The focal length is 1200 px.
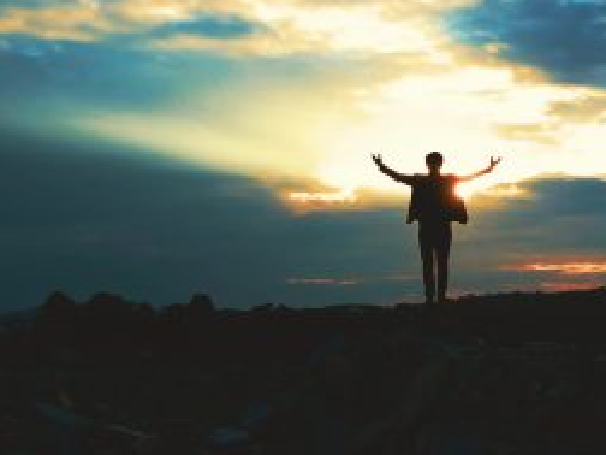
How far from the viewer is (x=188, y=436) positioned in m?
9.16

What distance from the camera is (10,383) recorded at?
439 inches

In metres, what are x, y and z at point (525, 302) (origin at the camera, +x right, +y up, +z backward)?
(3.07, -1.04, -16.41)

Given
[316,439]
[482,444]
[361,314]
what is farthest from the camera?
[361,314]

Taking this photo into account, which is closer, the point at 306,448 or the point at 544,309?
the point at 306,448

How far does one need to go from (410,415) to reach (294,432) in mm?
1099

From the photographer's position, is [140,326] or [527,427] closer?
[527,427]

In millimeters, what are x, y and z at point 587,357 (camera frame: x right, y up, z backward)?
(2139, -984, -8893)

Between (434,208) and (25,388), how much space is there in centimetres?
580

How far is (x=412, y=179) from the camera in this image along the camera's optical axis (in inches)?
587

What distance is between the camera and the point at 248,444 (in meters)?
9.03

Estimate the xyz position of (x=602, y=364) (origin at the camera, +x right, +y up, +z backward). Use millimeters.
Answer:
(2125, -982, -8397)

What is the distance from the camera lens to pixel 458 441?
766cm

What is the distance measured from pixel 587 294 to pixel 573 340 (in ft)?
14.5

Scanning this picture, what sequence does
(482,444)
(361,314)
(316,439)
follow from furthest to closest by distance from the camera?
(361,314) > (316,439) > (482,444)

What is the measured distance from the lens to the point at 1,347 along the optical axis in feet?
44.7

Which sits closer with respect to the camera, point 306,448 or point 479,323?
point 306,448

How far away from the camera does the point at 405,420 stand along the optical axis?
8.42m

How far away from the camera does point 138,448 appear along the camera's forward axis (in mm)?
7723

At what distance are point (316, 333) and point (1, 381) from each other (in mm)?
4207

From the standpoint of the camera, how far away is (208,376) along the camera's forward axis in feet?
38.3

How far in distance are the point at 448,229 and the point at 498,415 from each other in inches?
270

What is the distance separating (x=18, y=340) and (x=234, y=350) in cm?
244
